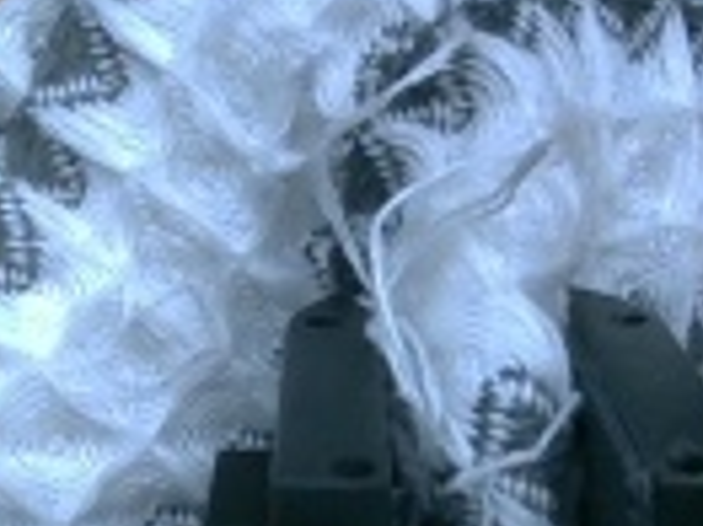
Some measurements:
measured depth of point column 45, row 469:
0.10 m
estimated depth of point column 152, row 512:
0.10 m
point column 297, row 421 distance from lens:
0.08 m
point column 297, row 93 depth value:
0.11 m
depth of point column 351, row 93:
0.10 m
d(point column 152, row 512, point column 45, row 469):
0.01 m
point column 297, row 421 distance from point column 351, row 93:
0.03 m
